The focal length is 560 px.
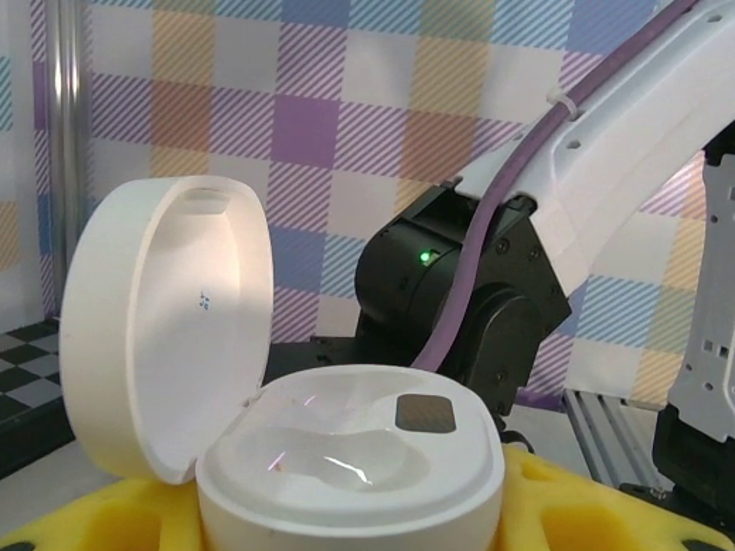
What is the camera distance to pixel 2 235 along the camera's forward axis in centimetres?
69.8

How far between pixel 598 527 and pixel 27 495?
1.645 feet

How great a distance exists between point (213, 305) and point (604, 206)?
0.654ft

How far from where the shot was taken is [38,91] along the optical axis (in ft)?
2.379

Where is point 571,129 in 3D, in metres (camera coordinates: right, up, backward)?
(0.088, 0.063, -0.243)

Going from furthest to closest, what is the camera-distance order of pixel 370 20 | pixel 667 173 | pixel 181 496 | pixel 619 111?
pixel 370 20 → pixel 667 173 → pixel 619 111 → pixel 181 496

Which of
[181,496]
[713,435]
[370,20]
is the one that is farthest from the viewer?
[370,20]

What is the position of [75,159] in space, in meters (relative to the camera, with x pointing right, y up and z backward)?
(-0.413, 0.164, -0.770)

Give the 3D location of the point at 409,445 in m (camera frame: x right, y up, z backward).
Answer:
(0.005, -0.021, -0.068)

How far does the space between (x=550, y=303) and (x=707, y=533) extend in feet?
0.575

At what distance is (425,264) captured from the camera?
22.5 cm

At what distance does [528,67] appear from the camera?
0.677m

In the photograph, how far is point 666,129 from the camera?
0.248 metres

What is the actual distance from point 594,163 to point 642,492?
435mm

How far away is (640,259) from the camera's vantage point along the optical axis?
0.712 meters

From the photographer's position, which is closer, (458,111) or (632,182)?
(632,182)

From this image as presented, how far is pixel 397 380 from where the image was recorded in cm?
9.0

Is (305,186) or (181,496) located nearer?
(181,496)

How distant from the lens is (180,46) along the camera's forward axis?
729mm

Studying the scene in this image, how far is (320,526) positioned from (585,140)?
0.717 ft

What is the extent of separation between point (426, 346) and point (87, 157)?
29.54 inches

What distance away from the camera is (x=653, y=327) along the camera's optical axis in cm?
73.0
